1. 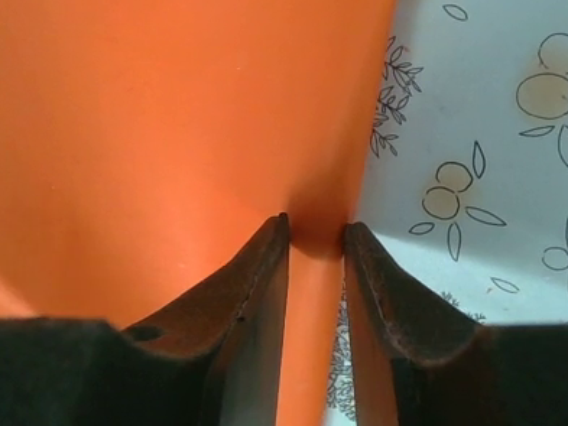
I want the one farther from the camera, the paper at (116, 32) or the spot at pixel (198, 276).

the spot at pixel (198, 276)

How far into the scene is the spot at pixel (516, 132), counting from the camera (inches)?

roughly 5.1 in

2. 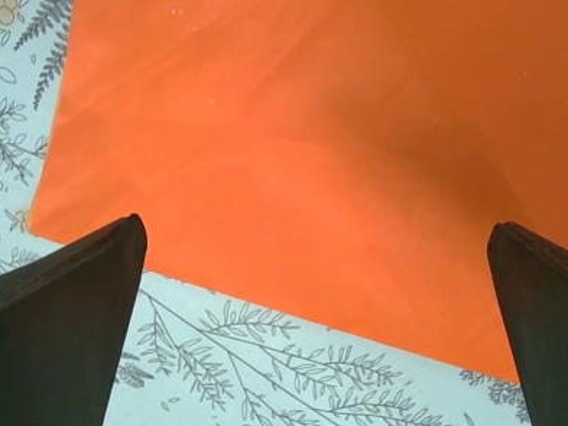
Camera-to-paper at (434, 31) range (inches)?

roughly 8.6 in

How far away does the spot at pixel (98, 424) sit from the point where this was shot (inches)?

roughly 5.1 in

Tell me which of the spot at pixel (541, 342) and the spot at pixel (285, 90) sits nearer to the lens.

the spot at pixel (541, 342)

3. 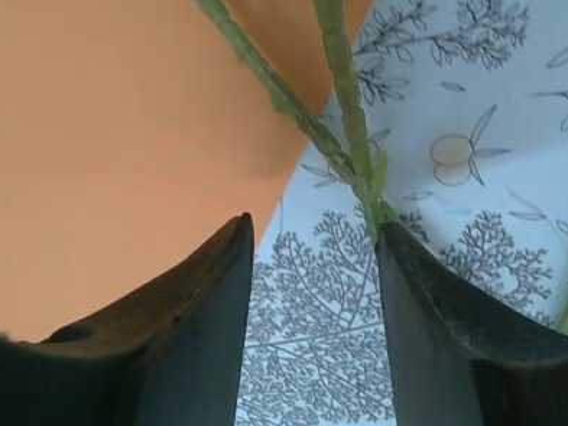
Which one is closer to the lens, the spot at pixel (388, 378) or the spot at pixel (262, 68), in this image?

the spot at pixel (262, 68)

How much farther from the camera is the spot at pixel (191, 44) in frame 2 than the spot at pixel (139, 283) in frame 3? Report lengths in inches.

2.1 in

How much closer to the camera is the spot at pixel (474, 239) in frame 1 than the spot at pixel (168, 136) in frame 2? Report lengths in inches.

4.1 in

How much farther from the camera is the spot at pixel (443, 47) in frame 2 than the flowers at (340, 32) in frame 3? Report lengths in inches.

3.3 in

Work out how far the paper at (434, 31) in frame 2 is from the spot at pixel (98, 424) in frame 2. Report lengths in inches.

roughly 7.0 in

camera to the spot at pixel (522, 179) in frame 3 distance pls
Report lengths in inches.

roughly 5.9 in

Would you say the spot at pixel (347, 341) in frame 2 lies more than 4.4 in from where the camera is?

yep

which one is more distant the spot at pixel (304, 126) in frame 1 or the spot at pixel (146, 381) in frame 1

the spot at pixel (304, 126) in frame 1

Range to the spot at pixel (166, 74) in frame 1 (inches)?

roughly 6.2 in

